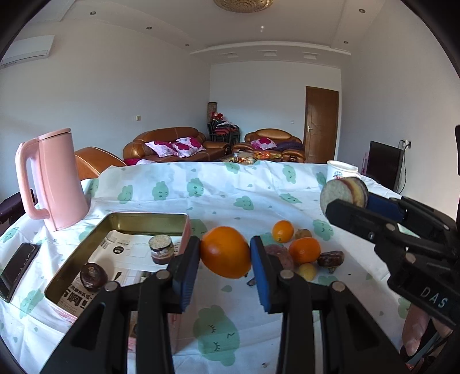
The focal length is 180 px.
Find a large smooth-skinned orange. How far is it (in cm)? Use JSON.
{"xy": [226, 252], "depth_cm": 10.7}
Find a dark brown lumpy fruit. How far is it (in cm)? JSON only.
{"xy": [331, 259], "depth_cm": 19.5}
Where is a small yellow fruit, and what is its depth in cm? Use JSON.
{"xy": [308, 271], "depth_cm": 18.8}
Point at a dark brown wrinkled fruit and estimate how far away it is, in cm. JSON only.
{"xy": [93, 275], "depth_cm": 15.5}
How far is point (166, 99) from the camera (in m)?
3.02
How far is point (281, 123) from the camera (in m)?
4.05
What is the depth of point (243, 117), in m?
4.34
